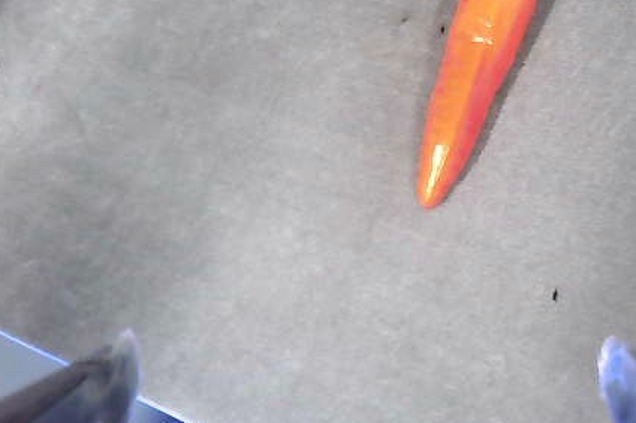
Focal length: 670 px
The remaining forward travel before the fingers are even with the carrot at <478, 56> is 23.9 centimeters.
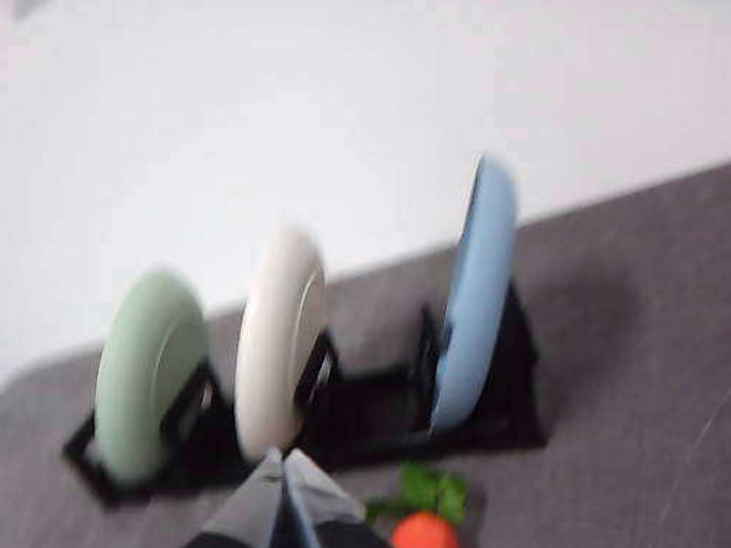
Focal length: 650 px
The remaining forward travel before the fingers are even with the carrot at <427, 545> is 19.2 centimeters.
